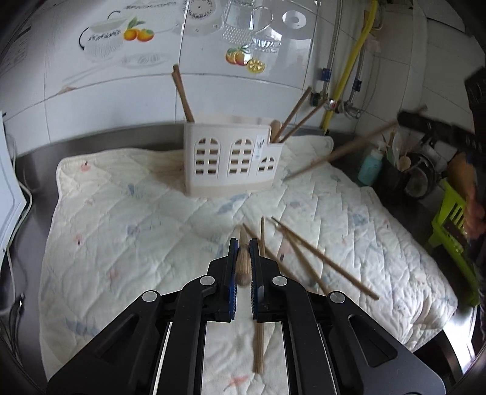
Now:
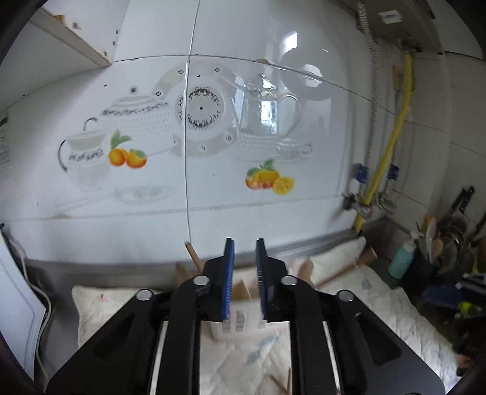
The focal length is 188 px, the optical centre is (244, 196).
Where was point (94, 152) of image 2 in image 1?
[112, 32]
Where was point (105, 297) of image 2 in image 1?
[88, 165]
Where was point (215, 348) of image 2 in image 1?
[188, 200]
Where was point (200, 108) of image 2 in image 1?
[199, 7]
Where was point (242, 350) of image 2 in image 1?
[214, 203]
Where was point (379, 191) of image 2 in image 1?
[344, 100]
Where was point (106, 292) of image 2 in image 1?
[90, 158]
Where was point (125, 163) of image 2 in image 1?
[136, 38]
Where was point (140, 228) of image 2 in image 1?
[136, 89]
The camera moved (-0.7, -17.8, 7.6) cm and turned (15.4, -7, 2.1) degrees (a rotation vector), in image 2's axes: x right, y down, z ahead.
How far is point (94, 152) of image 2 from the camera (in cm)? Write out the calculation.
Same point in image 1: (112, 32)
Lens distortion: too large to triangulate
Depth ≈ 21.3 cm
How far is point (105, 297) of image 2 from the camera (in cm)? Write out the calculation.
Same point in image 1: (88, 165)
Lens distortion: too large to triangulate
Depth ≈ 26.0 cm
